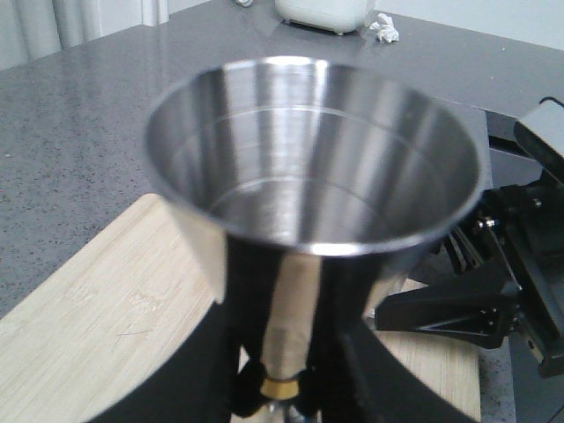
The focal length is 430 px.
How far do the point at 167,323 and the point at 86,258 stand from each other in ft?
0.268

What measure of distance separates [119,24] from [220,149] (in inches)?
30.43

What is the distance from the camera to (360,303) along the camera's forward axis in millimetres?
70

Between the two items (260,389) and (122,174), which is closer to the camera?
(260,389)

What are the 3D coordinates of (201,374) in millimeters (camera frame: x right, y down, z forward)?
(-13, 29, 70)

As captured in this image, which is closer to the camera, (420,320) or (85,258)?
(420,320)

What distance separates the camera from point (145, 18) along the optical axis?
82.2cm

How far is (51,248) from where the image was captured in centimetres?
33.2

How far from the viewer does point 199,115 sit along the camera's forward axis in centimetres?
9.3

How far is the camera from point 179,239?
0.336 meters

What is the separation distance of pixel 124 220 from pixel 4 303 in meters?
0.095

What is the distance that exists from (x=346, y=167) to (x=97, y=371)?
0.204 m

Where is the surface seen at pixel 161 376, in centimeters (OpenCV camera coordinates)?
(-1.9, 2.9, 6.9)

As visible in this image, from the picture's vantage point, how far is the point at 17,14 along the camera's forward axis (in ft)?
1.867

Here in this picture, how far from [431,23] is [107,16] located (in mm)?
840

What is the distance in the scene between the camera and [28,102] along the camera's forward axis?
516 mm

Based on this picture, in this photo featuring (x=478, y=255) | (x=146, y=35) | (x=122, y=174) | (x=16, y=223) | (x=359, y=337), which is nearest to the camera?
(x=359, y=337)

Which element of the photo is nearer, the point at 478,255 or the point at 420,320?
the point at 420,320

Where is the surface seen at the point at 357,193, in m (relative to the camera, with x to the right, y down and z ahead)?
(0.019, 0.000, 0.112)

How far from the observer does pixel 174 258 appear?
319 millimetres

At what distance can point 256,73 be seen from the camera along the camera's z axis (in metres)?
0.100

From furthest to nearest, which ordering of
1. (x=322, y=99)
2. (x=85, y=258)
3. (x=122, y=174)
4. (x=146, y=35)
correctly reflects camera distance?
1. (x=146, y=35)
2. (x=122, y=174)
3. (x=85, y=258)
4. (x=322, y=99)

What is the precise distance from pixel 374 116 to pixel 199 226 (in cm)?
5.8
